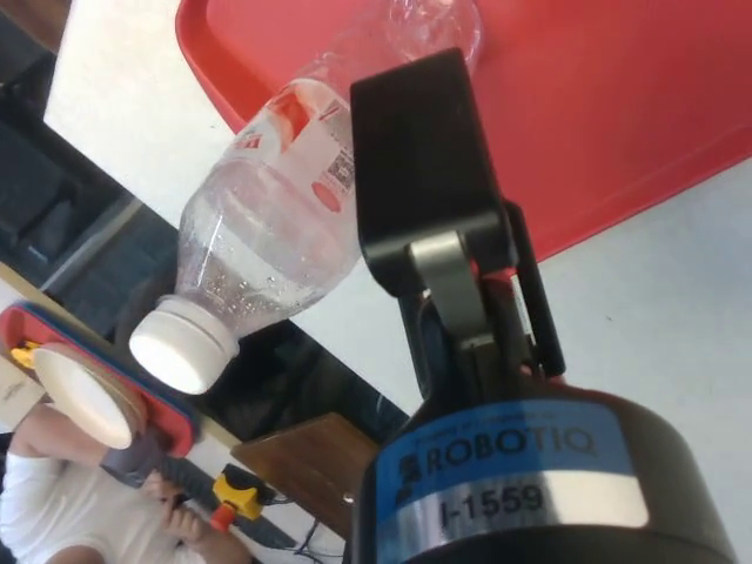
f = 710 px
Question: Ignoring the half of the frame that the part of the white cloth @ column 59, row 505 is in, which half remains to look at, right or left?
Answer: right

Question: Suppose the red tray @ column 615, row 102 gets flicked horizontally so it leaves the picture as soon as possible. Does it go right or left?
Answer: right

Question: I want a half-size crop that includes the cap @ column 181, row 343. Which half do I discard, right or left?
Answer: right

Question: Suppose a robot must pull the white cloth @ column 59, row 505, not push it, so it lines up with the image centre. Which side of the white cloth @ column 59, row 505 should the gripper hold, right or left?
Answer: right

